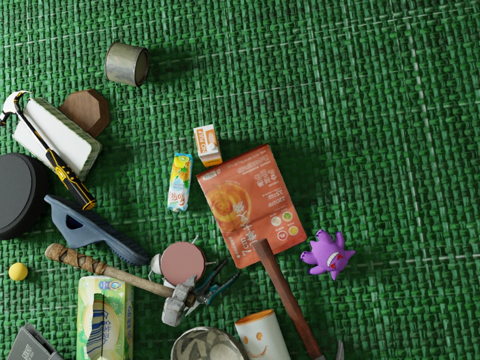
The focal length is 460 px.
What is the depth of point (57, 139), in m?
1.023
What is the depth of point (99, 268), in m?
0.884
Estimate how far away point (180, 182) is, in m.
0.985
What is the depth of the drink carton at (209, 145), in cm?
96.3
